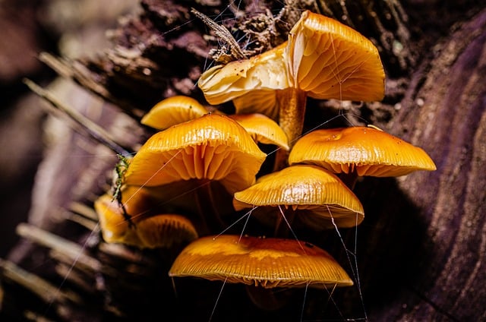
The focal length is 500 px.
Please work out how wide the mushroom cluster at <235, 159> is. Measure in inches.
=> 3.1 inches
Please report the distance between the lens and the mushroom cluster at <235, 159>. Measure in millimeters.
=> 133 millimeters
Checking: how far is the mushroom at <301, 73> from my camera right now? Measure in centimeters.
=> 13.3 centimeters
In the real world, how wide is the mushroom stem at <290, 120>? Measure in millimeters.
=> 7 millimeters
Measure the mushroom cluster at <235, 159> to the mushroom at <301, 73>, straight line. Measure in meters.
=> 0.029 meters
